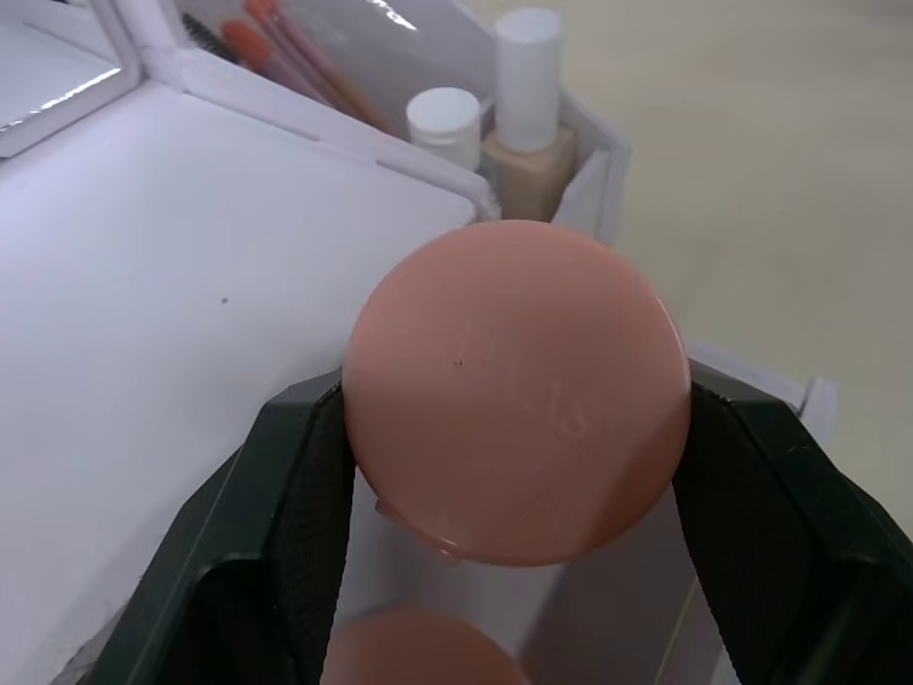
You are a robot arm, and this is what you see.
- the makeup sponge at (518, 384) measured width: 5 cm.
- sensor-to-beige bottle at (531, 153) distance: 22 cm.
